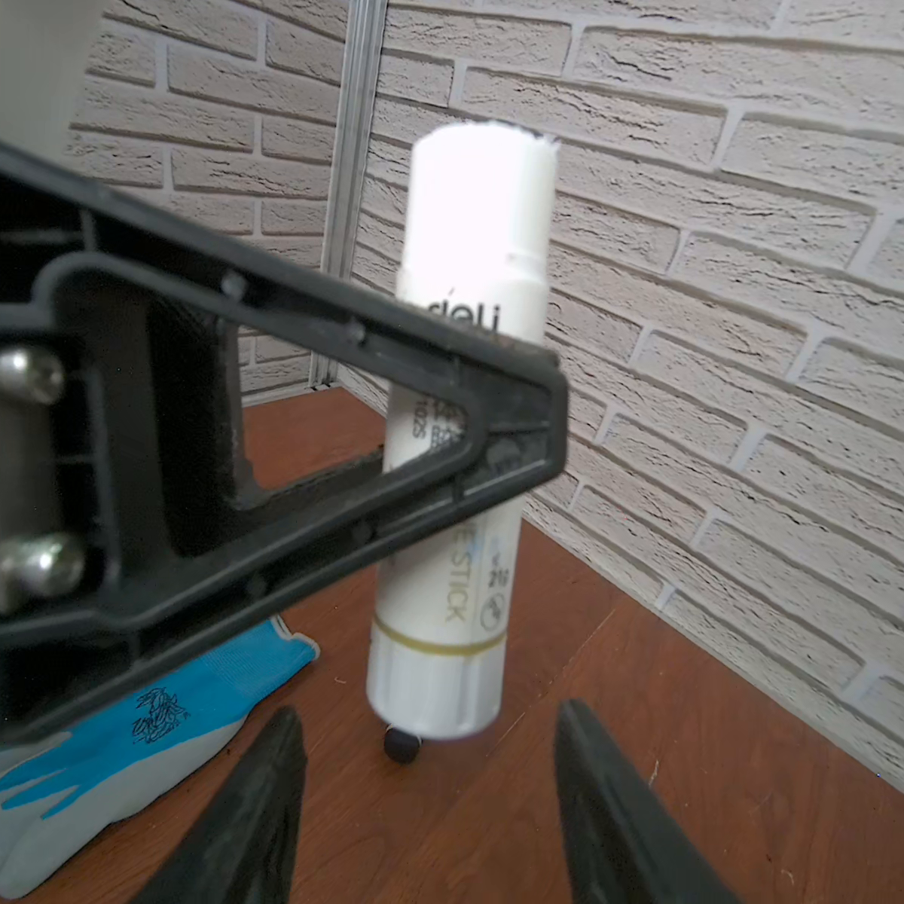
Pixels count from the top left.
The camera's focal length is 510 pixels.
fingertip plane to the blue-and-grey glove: 94mm
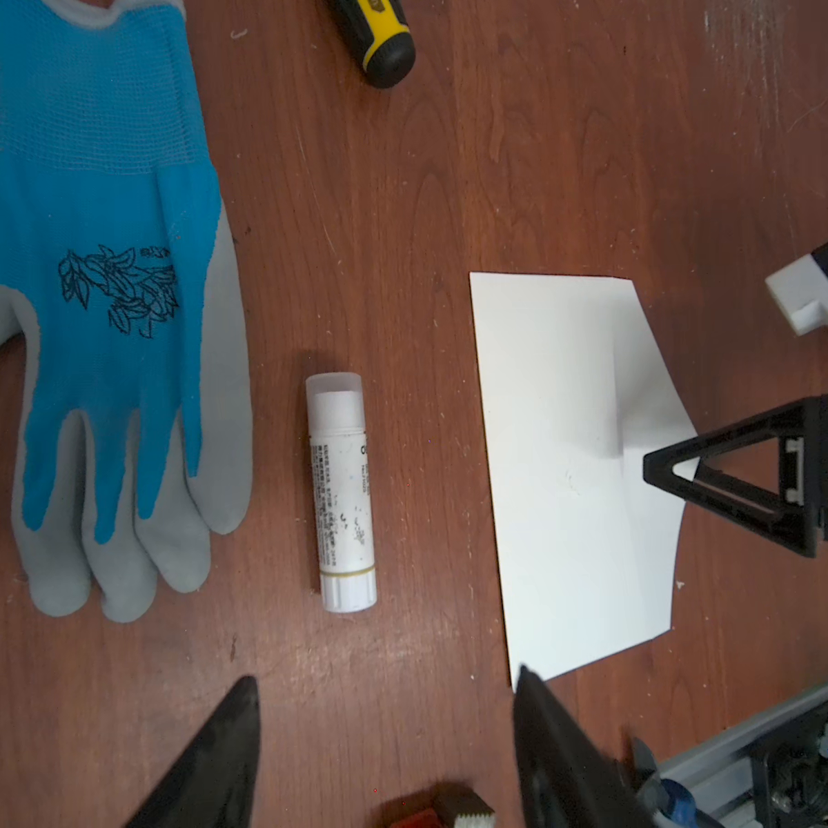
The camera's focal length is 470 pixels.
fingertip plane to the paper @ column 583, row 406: 204mm
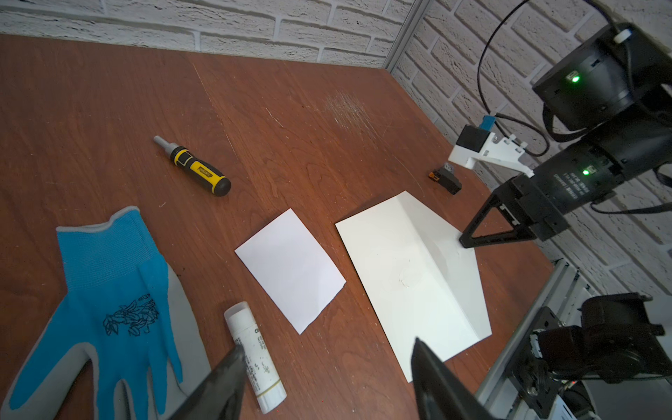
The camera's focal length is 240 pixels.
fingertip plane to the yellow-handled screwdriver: 242mm
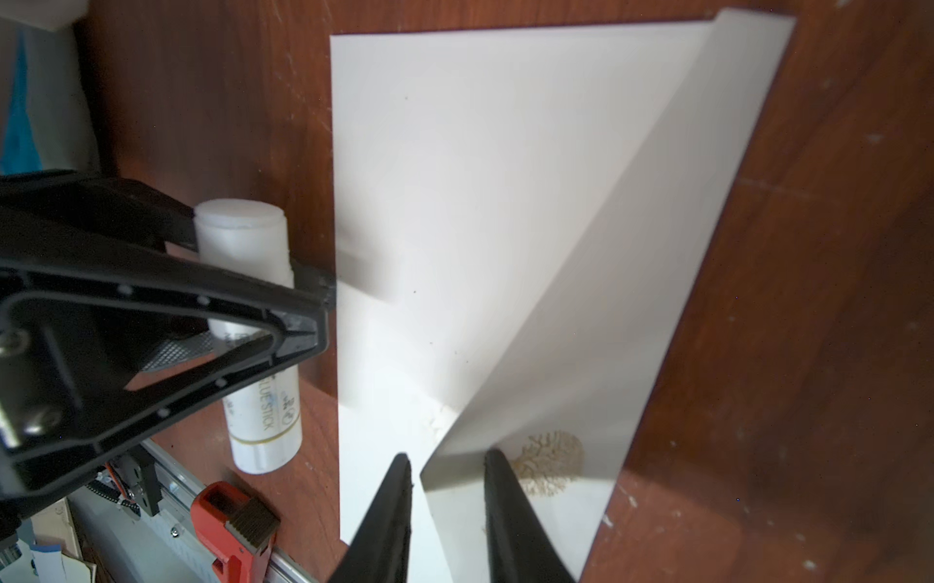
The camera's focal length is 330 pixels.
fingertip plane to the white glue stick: 26mm
